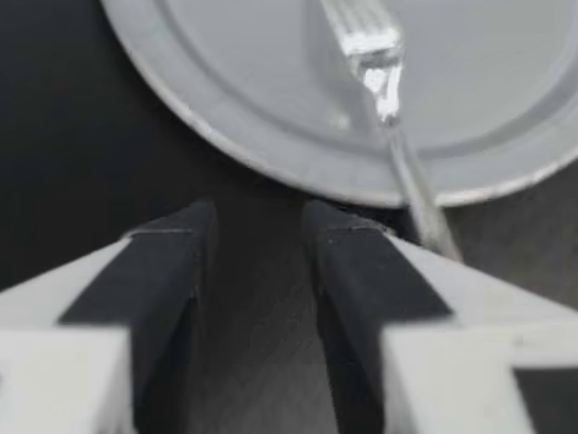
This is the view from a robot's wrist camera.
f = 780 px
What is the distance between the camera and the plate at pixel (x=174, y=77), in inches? Around 12.2 in.
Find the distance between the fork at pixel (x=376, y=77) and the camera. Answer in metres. Around 0.336 m.
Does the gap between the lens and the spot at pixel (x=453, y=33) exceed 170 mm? Yes.
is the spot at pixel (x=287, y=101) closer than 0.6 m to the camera Yes.
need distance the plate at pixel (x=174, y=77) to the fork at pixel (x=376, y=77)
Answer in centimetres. Around 8.7 cm.
